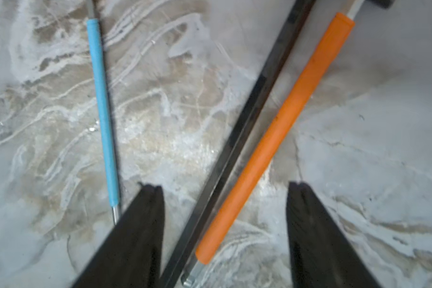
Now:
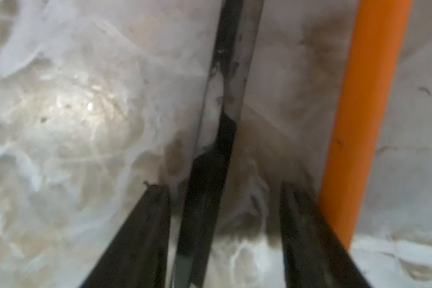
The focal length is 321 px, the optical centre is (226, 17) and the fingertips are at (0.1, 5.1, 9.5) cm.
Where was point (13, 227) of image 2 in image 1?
[147, 132]
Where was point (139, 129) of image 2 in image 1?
[220, 98]
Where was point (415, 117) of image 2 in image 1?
[354, 130]
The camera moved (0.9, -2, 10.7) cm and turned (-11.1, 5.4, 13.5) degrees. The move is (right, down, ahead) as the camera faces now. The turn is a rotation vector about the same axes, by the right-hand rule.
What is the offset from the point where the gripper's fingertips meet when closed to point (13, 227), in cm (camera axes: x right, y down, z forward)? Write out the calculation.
Match in image 1: (147, 132)
Lens distortion: small
Corrected for the turn = (147, 132) rotated by (11.1, -5.4, -13.5) degrees = (141, 86)
Shift in y = 86 - 227 = -141 px
Pixels from centre = 86 - 17 = 69 px
Depth = (focal length * move down - pixels from centre * move ahead) / shift = (321 * (-2) - 69 * 10.7) / (-141) = (-642 - 738.3) / (-141) = -1380.3 / (-141) = 9.8 cm
Right of the camera: about -6.5 cm
Down from the camera: about 6.0 cm
From the fingertips = (right, down, depth) - fingertips = (-6.5, 6.0, 9.8) - (0.1, 5.1, 9.5) = (-6.6, 0.9, 0.3) cm
Between the fingers? no
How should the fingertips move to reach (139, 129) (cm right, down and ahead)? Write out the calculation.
Match in image 1: (220, 98)
Lens distortion: small
Corrected for the turn = (220, 98) rotated by (11.1, -5.4, -13.5) degrees = (202, 38)
Shift in y = 38 - 129 = -91 px
Pixels from centre = 38 - 17 = 21 px
Depth = (focal length * move down - pixels from centre * move ahead) / shift = (321 * (-2) - 21 * 10.7) / (-91) = (-642 - 224.7) / (-91) = -866.7 / (-91) = 9.5 cm
Right of the camera: about -2.6 cm
Down from the camera: about 3.1 cm
From the fingertips = (right, down, depth) - fingertips = (-2.6, 3.1, 9.5) - (0.1, 5.1, 9.5) = (-2.7, -2.0, 0.0) cm
Between the fingers? maybe
